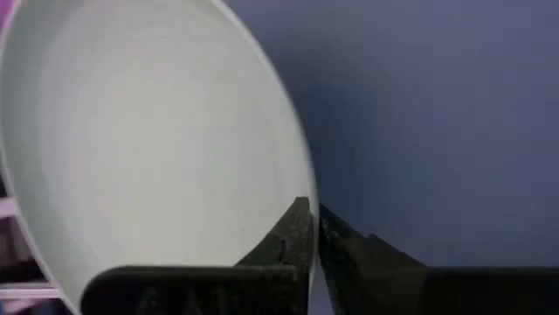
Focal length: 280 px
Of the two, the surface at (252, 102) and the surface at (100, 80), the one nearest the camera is the surface at (252, 102).
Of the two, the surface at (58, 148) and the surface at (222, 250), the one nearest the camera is the surface at (222, 250).
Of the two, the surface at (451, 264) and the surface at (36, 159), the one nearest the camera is the surface at (451, 264).
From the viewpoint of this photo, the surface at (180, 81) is 142mm away.
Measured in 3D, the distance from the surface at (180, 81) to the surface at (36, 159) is 109mm.
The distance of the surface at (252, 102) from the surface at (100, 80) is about 94mm.
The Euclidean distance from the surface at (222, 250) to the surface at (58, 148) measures 121mm.
